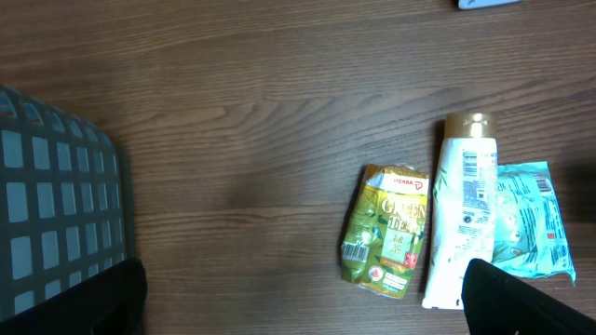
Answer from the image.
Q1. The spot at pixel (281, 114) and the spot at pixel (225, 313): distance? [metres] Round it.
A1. It comes to 0.24 m.

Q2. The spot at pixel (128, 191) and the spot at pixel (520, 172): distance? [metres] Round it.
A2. It comes to 0.45 m.

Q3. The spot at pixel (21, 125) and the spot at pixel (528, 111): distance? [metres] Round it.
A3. It comes to 0.48 m.

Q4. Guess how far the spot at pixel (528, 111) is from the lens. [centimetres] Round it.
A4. It's roughly 35 cm from the lens.

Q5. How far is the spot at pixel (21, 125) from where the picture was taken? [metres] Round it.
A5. 0.21 m or so.

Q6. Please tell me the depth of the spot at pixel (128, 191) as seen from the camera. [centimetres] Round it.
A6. Depth: 37 cm.

